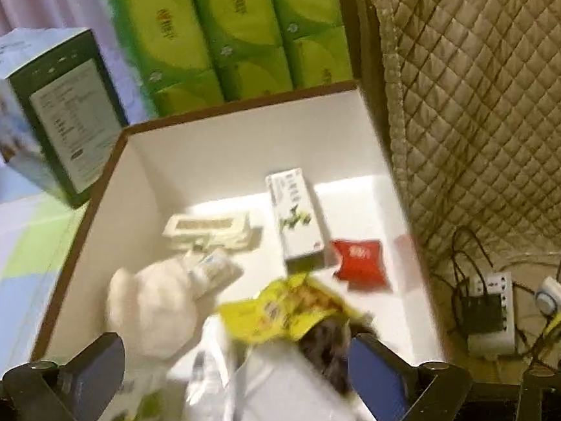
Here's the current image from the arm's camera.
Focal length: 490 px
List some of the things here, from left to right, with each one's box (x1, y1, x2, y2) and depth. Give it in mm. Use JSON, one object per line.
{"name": "white plush toy", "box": [106, 251, 240, 360], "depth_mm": 386}
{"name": "yellow snack bag", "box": [218, 274, 361, 344], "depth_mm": 373}
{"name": "green tissue pack", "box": [218, 47, 293, 102], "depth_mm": 532}
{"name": "green tissue pack", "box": [287, 27, 353, 89], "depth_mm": 543}
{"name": "red small packet", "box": [332, 240, 389, 290], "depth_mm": 396}
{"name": "white power strip", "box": [467, 273, 517, 360], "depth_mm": 631}

